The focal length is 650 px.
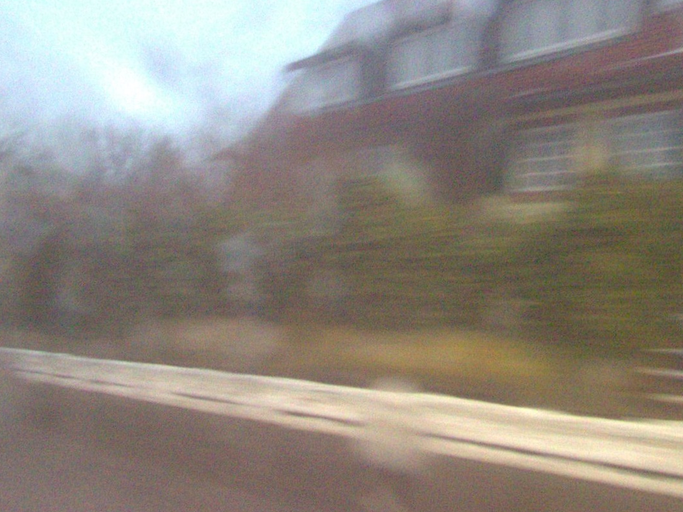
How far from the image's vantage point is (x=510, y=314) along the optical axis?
669 cm

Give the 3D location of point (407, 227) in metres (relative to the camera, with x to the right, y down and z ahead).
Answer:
(0.72, -0.31, 7.31)

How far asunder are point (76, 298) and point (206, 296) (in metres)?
3.24

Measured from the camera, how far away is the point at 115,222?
10160 millimetres

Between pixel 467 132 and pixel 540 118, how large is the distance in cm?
110

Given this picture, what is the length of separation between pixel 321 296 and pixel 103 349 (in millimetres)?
4839

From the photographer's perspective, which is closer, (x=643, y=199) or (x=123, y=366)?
(x=643, y=199)

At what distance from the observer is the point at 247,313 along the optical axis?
29.1 feet

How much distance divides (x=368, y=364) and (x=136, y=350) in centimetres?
444

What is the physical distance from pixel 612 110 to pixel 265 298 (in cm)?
543

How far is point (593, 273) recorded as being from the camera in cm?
615

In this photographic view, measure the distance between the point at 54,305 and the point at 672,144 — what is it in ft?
32.5

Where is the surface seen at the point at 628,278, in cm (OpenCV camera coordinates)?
(255, 20, 603)

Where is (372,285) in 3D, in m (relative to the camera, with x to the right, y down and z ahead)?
(0.35, 0.34, 7.54)

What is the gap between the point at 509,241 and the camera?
6700 millimetres

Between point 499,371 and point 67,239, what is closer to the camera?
point 499,371

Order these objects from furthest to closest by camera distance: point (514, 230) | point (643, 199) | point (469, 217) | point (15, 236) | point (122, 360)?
point (15, 236) → point (122, 360) → point (469, 217) → point (514, 230) → point (643, 199)

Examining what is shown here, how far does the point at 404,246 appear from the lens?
732 centimetres

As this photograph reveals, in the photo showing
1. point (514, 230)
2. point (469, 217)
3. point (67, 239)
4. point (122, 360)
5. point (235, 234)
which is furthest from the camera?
point (67, 239)

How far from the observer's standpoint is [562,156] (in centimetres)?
1032

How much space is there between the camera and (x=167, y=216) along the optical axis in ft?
31.7

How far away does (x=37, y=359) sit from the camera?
398 inches

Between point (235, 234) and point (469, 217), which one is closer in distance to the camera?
point (469, 217)
